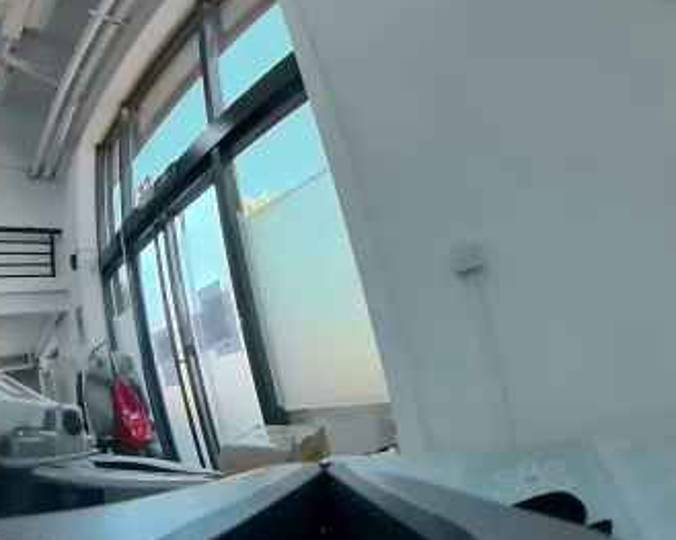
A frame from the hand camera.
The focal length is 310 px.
Q1. Checking: how far is the surface at (508, 220) from my camera right now (millimetres)? A rough figure will do. Digits only.
A1. 854

Q2. the depth at the surface at (467, 161) (millimetres)? A rough figure will do. Digits only.
A2. 927

Q3. Which sits further from the lens, the surface at (54, 282) or the surface at (551, 393)?
A3. surface at (54, 282)

Q4. How much distance separates the camera from the surface at (101, 263) (millimetres)? A rough figure will do. Digits only.
A4. 3096

Q5. Work out how far the surface at (179, 74) is from the camera's viewpoint. In millimetres, please. A rough figure will do. Digits only.
A5. 2648

Q6. The surface at (596, 382) is how far from the camera (millimetres)? A rough figure will do. Digits only.
A6. 678

Q7. What is the distance between the surface at (551, 393) and the surface at (54, 282), measured point to point (millimetres)? A rough figure will do. Digits only.
A7. 5033

